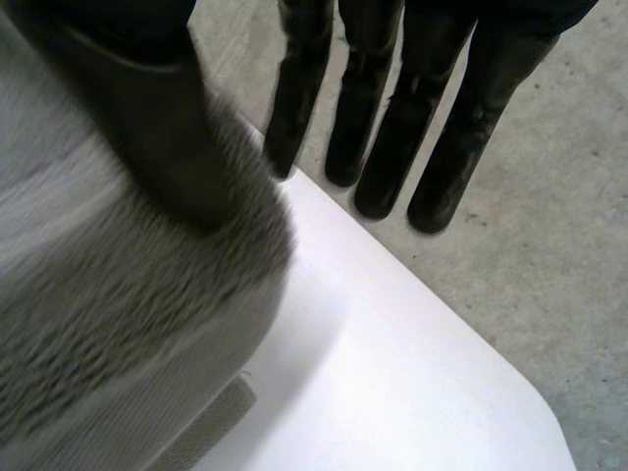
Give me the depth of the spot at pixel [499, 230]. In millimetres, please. 480 mm from the camera.
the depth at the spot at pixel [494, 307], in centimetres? That's 50.2 cm.
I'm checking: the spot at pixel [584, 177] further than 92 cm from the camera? no
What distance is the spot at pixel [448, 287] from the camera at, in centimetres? 51.7 cm or so.
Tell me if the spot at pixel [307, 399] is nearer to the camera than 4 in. no
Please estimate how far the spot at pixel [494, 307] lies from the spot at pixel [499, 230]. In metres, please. Estimated: 0.103 m.
